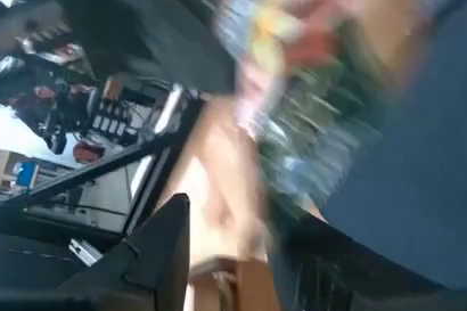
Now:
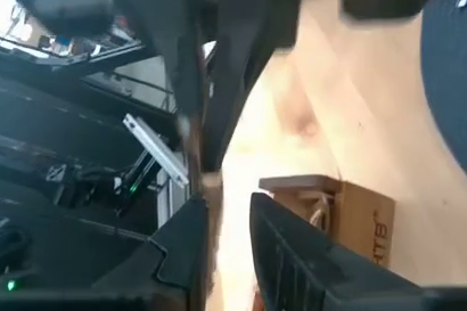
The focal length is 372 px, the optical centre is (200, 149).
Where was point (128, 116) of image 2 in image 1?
[72, 241]
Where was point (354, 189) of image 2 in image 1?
[251, 264]
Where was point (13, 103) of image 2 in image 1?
out of view
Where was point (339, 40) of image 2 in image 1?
[238, 141]
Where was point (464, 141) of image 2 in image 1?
[329, 205]
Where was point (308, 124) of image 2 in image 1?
[226, 217]
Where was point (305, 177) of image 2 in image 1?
[208, 261]
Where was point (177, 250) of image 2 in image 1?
on the gripper
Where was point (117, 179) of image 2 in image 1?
out of view
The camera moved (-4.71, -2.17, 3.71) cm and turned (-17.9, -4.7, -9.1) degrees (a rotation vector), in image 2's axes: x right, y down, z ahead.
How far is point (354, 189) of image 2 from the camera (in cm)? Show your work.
Same point in image 1: (251, 264)
Lens distortion: small
Without the rotation = (251, 264) rotated by (17.9, 4.7, 9.1) degrees = (270, 154)
Disparity in x = 270 - 354 = -84 px
Pixels from centre = 270 - 200 = 70 px
Depth = (focal length * move right - pixels from centre * move ahead) / disparity = (372 * (-4.71) - 70 * 3.71) / (-84) = (-1752.12 - 259.7) / (-84) = -2011.82 / (-84) = 24.0 cm
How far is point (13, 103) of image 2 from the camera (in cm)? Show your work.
Same point in image 1: out of view, so can't triangulate
Depth by eye ~ 261.4 cm
